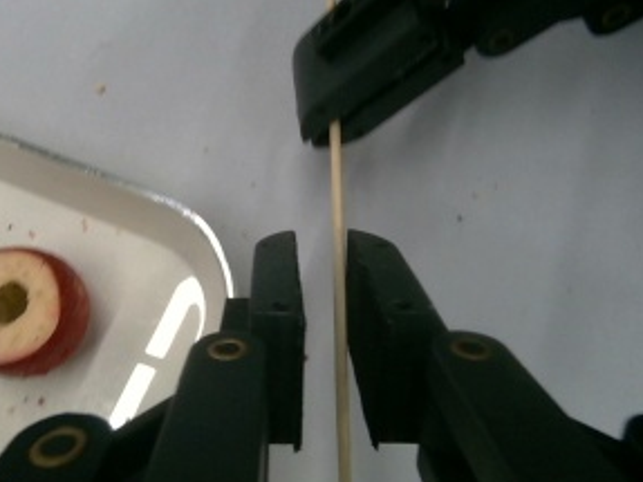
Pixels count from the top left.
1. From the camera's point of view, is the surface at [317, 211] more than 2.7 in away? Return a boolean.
true
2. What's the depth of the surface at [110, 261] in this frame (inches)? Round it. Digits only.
5
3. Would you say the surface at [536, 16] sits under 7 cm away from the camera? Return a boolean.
false
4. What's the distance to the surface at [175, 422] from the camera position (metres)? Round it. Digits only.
0.05
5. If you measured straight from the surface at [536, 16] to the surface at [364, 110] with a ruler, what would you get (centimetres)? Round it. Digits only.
4
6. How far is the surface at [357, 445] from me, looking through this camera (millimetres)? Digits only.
125
